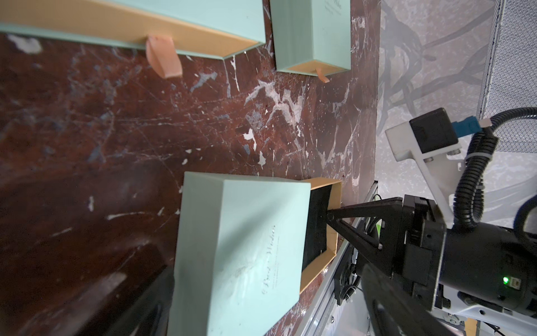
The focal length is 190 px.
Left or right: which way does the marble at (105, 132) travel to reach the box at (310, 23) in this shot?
right
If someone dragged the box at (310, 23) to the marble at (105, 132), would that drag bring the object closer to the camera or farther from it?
closer
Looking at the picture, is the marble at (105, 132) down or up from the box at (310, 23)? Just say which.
down
